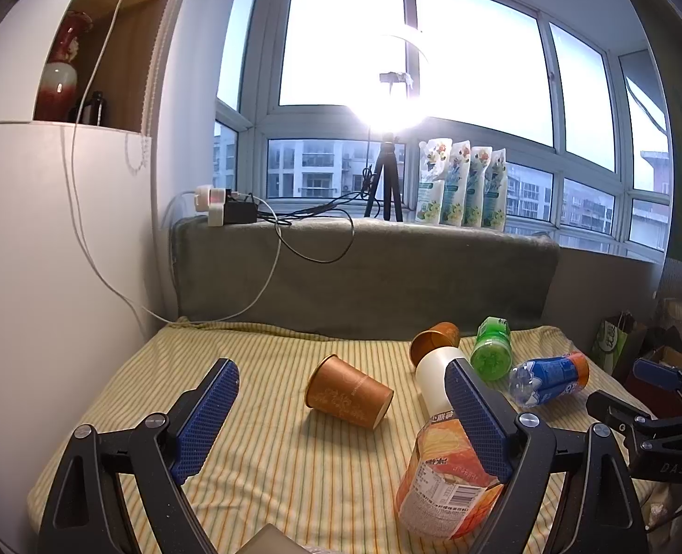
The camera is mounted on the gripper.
the point at (339, 520) distance from viewpoint: 17.8 cm
farther object (the point at (537, 426) | the point at (307, 171)): the point at (307, 171)
closest between the point at (232, 211) and the point at (304, 76): the point at (232, 211)
farther from lens, the point at (280, 241) or the point at (434, 503): the point at (280, 241)
d(the point at (232, 211), the point at (304, 76)): 97.0 cm
